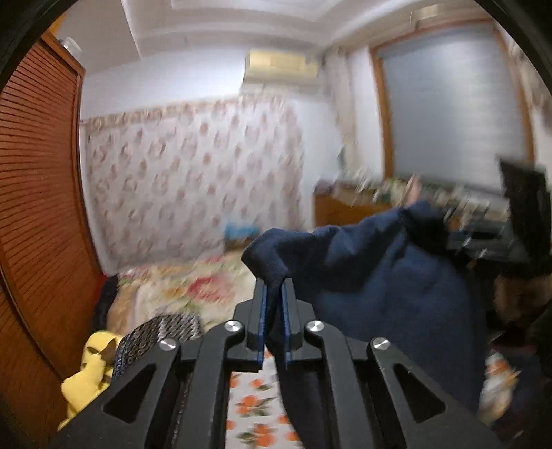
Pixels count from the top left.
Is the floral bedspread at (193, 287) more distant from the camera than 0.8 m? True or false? true
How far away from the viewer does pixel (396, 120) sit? 1.59 m
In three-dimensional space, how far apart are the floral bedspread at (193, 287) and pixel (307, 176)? 1.73 m
